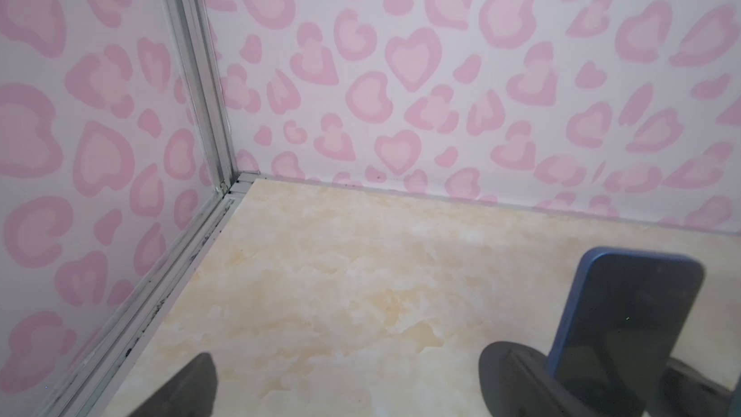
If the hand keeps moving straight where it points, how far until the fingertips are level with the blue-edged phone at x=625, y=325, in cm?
7.2 cm

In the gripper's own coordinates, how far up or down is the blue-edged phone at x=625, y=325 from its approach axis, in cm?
Down: 6.4 cm

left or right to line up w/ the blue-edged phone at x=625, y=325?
Right

